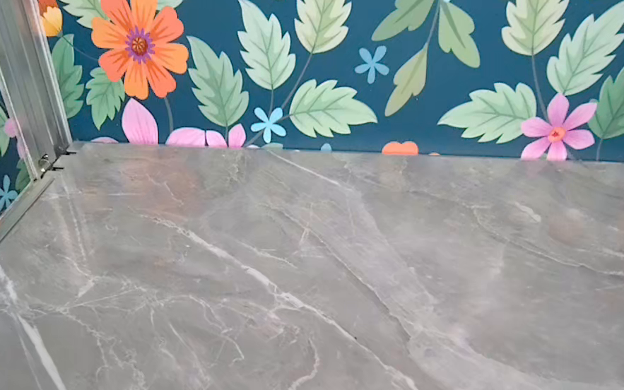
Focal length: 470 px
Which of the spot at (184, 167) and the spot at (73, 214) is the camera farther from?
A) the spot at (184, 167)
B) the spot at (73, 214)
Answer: A) the spot at (184, 167)
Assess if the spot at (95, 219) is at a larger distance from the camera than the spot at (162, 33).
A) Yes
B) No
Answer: B) No
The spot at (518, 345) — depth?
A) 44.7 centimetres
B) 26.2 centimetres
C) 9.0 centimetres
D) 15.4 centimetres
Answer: B) 26.2 centimetres
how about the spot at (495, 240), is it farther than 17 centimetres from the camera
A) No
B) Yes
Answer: B) Yes
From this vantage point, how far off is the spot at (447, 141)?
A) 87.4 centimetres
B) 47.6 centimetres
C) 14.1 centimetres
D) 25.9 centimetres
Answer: B) 47.6 centimetres
